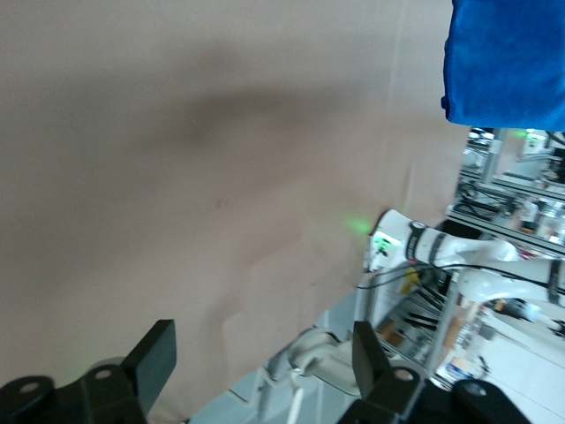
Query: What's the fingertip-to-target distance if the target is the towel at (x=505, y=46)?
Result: approximately 374 millimetres
